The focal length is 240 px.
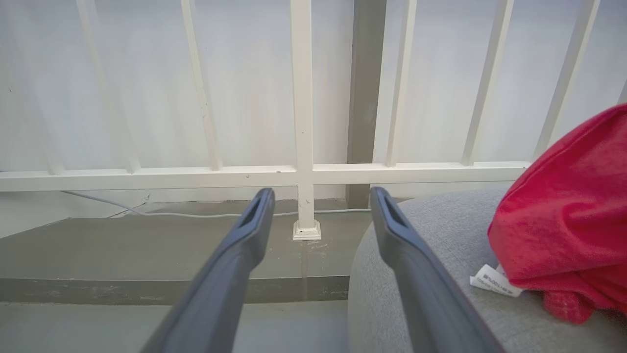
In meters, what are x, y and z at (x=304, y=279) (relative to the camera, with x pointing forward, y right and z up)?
(0.504, -0.021, -0.219)

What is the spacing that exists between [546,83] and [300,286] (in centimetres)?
97.5

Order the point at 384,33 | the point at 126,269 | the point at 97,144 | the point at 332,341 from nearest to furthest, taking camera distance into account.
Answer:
the point at 332,341 → the point at 126,269 → the point at 384,33 → the point at 97,144

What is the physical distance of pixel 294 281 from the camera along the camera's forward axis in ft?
1.66

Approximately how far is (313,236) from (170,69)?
634 mm

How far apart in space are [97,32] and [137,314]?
22.75 inches

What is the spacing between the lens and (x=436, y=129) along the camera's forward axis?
79.1cm

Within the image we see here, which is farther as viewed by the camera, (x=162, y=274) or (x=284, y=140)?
(x=284, y=140)

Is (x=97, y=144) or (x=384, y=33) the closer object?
(x=384, y=33)

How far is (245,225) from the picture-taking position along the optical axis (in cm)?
8.5

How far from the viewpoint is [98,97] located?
68.7 centimetres

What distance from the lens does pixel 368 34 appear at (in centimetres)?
62.3

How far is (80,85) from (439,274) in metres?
0.98

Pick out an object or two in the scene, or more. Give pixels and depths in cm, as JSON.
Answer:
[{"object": "small white label", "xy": [493, 281], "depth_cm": 14.9}, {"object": "grey seat", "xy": [450, 230], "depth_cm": 21.8}, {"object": "white railing", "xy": [304, 171], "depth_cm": 55.9}]

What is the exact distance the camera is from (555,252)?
121mm

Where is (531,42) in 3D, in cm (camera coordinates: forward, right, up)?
(69.4, 65.7, 40.4)

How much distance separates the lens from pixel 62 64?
640 millimetres

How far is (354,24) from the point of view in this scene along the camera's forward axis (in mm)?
631
